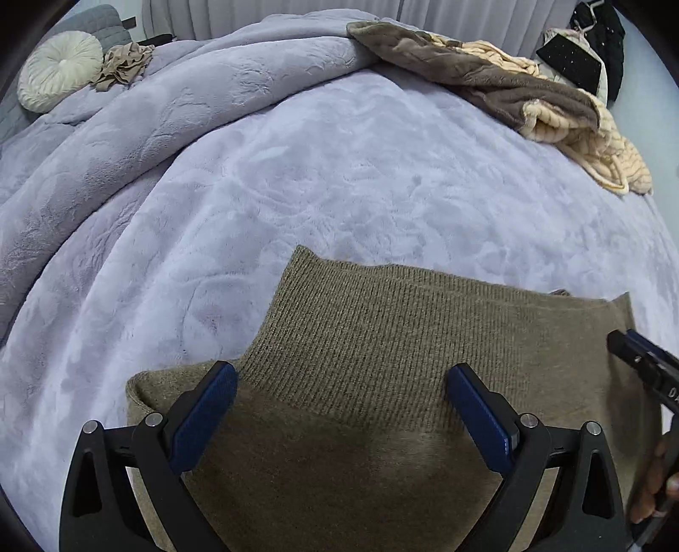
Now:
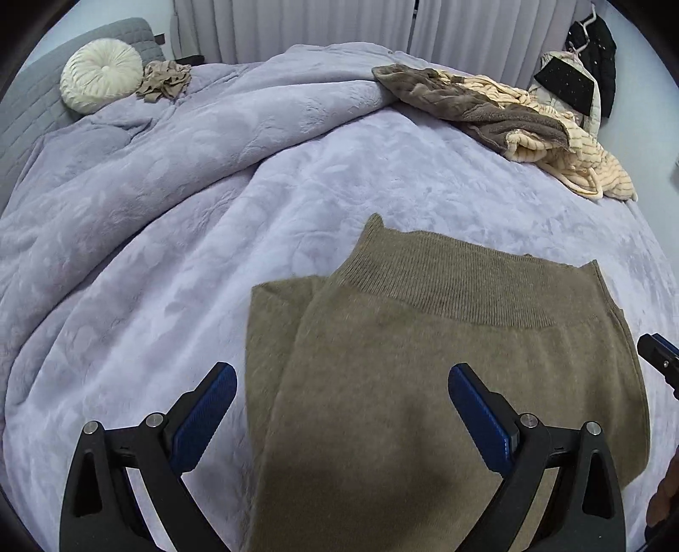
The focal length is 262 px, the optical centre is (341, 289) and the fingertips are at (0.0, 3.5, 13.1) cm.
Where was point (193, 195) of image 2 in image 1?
[90, 216]
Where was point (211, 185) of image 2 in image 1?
[110, 198]
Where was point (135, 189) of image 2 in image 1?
[25, 223]
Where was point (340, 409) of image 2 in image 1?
out of view
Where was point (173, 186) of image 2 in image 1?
[61, 212]
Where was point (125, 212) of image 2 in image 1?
[19, 256]
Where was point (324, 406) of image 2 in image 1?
out of view
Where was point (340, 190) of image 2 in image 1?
[267, 191]
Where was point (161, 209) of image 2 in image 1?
[56, 243]
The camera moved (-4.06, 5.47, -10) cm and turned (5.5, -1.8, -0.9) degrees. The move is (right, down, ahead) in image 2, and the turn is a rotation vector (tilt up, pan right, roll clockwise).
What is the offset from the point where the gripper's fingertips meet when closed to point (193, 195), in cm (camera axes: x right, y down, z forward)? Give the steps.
In image 1: (90, 216)
Lens distortion: too large to triangulate
Depth by eye ≈ 24.8 cm
Right of the camera ≈ -16.8 cm
Down from the camera ≈ -10.6 cm
Offset = (right, down, depth) - fingertips = (-16.8, -10.6, 24.8) - (0.0, 3.5, 13.1) = (-16.8, -14.1, 11.7) cm
Would the fingertips close on that exact spot? no
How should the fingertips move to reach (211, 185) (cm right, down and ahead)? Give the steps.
In image 1: (110, 198)
Lens distortion: too large to triangulate
Depth by eye ≈ 26.2 cm
Right of the camera ≈ -15.3 cm
Down from the camera ≈ -12.2 cm
Offset = (right, down, depth) - fingertips = (-15.3, -12.2, 26.2) - (0.0, 3.5, 13.1) = (-15.3, -15.7, 13.1) cm
Would the fingertips close on that exact spot? no
